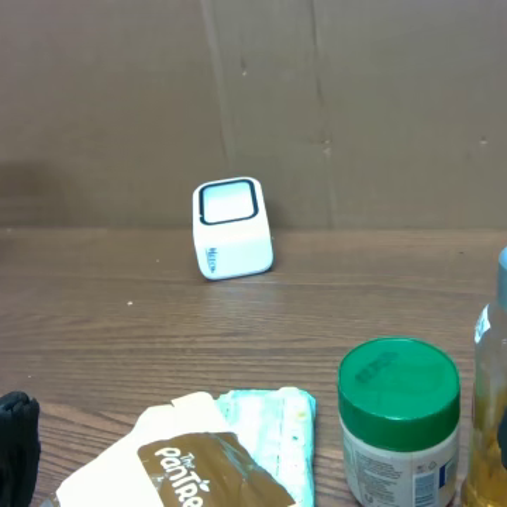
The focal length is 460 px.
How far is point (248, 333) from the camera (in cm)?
44.6
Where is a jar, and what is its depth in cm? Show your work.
Location: (397, 375)
Edges: (341, 421), (458, 421)
Apparent size = 458 - 341 = 117 px
True size: about 6.0 cm
Depth = focal length * true size / apparent size = 460 * 6.0 / 117 = 23.6 cm
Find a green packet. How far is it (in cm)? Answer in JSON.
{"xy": [269, 416], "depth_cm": 30.3}
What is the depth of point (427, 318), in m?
0.427
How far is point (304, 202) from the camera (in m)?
0.646
